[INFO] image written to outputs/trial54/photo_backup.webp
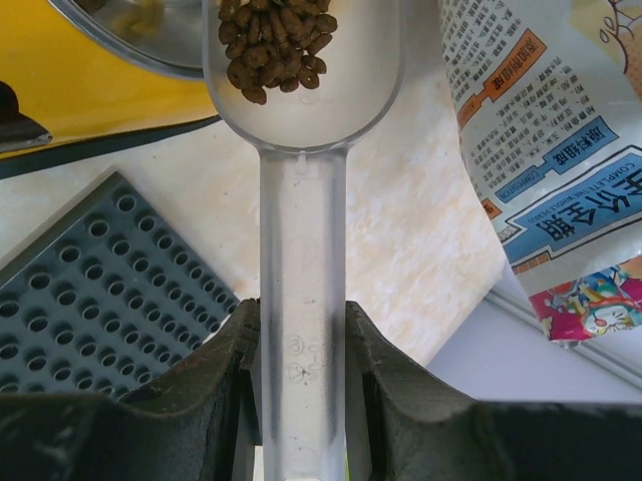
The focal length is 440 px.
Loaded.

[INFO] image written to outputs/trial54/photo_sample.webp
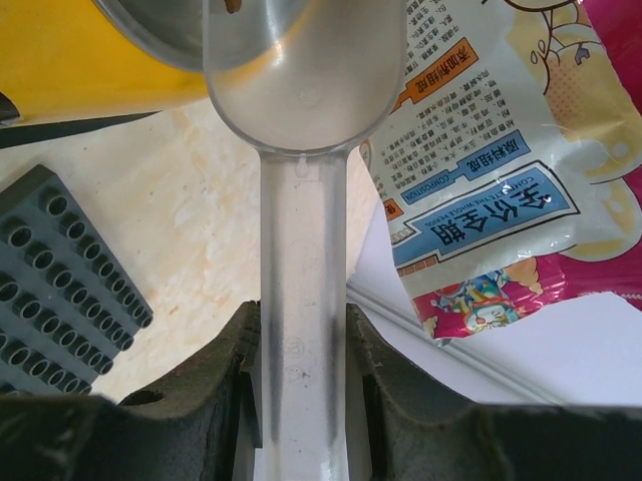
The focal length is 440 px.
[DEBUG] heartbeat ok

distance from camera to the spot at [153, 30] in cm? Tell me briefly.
The depth of the spot at [153, 30] is 11.5 cm.
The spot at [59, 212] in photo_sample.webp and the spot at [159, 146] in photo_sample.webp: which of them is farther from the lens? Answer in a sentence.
Checking the spot at [59, 212] in photo_sample.webp against the spot at [159, 146] in photo_sample.webp, the farther from the camera turns out to be the spot at [159, 146] in photo_sample.webp.
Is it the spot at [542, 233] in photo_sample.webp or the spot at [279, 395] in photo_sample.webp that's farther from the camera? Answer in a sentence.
As for the spot at [542, 233] in photo_sample.webp and the spot at [279, 395] in photo_sample.webp, the farther away is the spot at [542, 233] in photo_sample.webp.
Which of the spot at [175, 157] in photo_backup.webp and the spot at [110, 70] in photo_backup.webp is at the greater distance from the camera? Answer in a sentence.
Of the spot at [175, 157] in photo_backup.webp and the spot at [110, 70] in photo_backup.webp, the camera is farther from the spot at [175, 157] in photo_backup.webp.
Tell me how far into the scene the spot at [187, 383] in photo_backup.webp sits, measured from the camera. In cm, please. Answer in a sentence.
The distance between the camera and the spot at [187, 383] in photo_backup.webp comes out to 7.4 cm.
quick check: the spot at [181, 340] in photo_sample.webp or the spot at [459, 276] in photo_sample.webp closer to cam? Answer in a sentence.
Comparing how far the spot at [181, 340] in photo_sample.webp and the spot at [459, 276] in photo_sample.webp are from the camera, the nearer is the spot at [459, 276] in photo_sample.webp.
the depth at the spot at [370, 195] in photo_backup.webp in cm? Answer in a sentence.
Seen from the camera, the spot at [370, 195] in photo_backup.webp lies at a depth of 36.5 cm.
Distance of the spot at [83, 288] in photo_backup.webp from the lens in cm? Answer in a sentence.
In camera coordinates, the spot at [83, 288] in photo_backup.webp has a depth of 20.1 cm.
